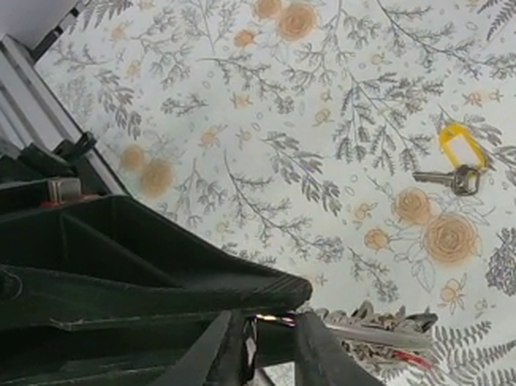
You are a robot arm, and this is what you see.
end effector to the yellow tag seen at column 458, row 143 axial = 29.5 cm
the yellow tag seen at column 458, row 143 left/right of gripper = Right
